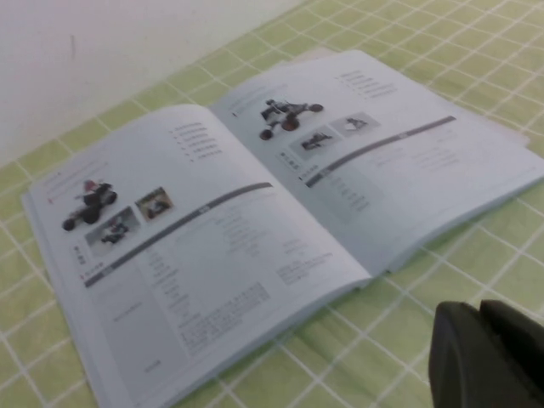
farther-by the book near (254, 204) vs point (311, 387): 3.4 inches.
